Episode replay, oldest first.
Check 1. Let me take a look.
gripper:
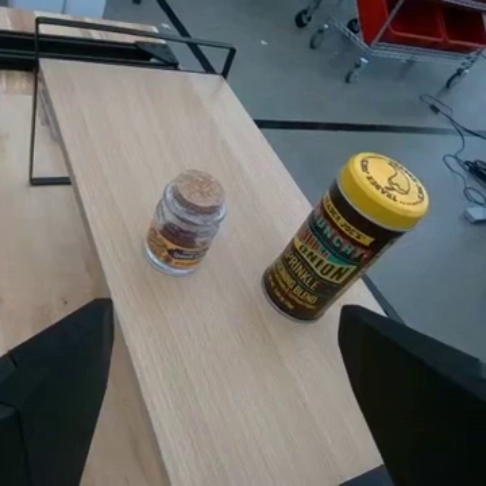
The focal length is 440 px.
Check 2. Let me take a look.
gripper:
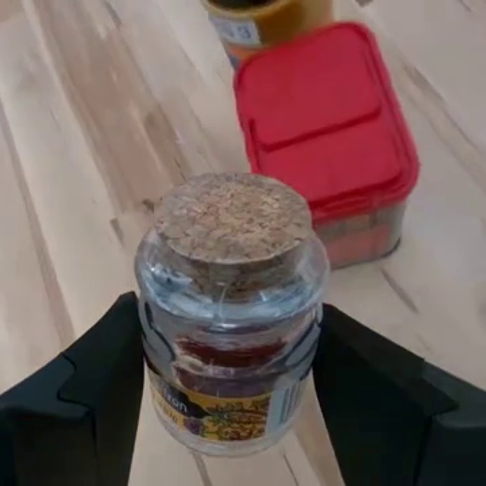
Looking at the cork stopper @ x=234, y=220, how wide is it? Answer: about 0.027 m
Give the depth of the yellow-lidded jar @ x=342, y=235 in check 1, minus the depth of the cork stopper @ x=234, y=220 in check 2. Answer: 0.156 m
